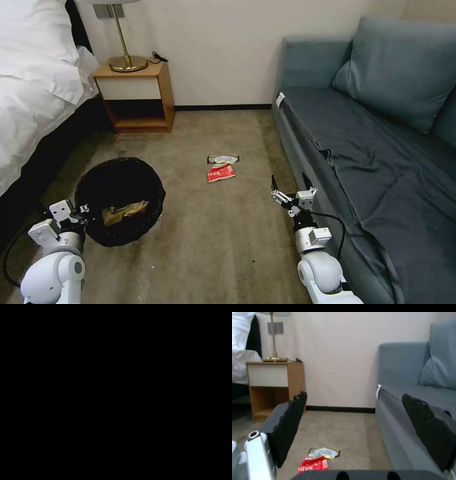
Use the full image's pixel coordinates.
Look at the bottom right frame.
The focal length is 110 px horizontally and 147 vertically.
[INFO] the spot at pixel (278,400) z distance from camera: 1.346 meters
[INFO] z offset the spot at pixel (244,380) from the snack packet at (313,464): 0.415 meters
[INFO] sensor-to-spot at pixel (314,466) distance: 0.620 meters
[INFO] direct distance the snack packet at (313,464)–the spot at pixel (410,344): 1.097 meters
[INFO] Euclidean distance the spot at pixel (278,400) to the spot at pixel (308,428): 0.595 meters
